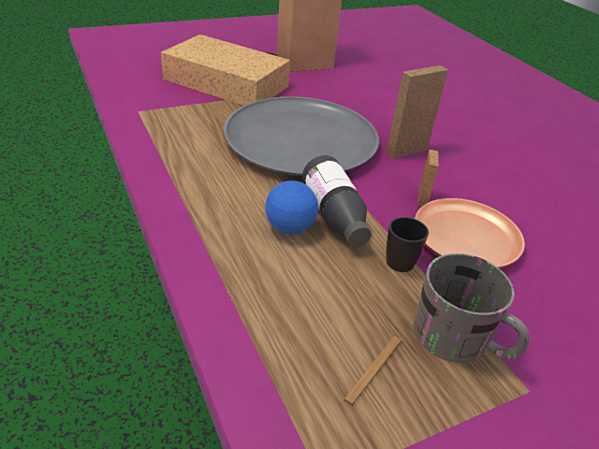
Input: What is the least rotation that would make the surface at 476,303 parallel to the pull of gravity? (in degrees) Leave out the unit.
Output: 2
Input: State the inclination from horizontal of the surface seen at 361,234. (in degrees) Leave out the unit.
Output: 90
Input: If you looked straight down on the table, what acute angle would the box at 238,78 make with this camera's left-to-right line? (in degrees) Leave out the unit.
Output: 28
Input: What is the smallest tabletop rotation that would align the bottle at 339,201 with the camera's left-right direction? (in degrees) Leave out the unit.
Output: 73
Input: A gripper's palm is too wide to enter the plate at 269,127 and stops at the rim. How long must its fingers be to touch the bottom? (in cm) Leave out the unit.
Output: 1.5
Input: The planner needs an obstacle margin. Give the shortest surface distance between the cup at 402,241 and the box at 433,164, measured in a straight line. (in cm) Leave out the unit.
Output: 10.3
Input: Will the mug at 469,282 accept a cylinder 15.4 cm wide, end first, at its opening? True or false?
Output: False.
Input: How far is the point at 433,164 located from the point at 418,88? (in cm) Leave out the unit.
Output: 14.2
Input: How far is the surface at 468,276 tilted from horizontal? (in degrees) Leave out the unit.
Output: 88
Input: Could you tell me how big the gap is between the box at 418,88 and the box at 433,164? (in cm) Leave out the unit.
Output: 8.9
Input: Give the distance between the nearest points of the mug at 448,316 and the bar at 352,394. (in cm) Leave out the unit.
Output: 1.9
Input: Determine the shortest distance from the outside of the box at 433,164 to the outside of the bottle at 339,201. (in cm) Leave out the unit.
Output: 9.6
